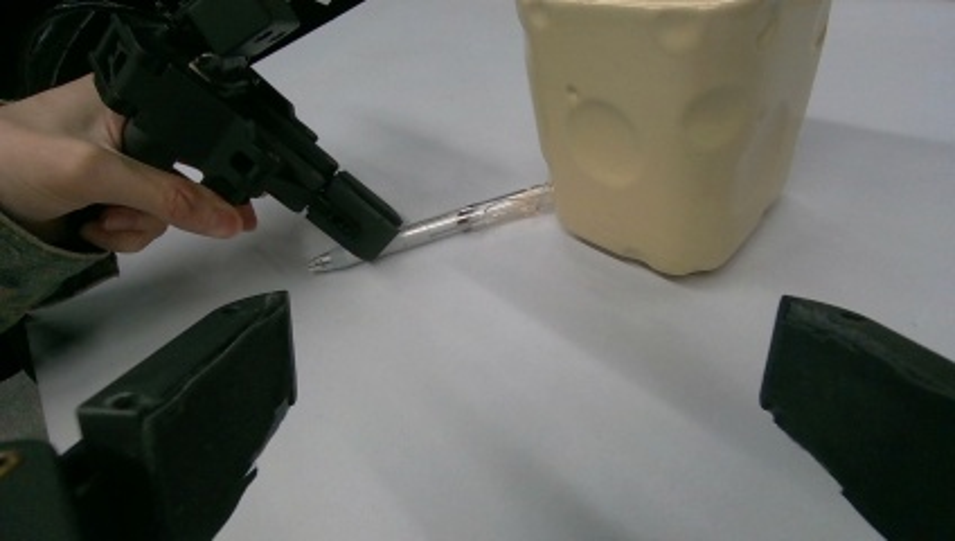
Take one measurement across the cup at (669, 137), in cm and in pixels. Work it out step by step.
True span: about 9.5 cm
Edge pixels: (539, 137), (796, 137)
Apparent span = 796 - 539 = 257 px
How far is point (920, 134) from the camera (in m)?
0.212
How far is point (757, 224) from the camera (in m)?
0.203
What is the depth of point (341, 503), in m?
0.170
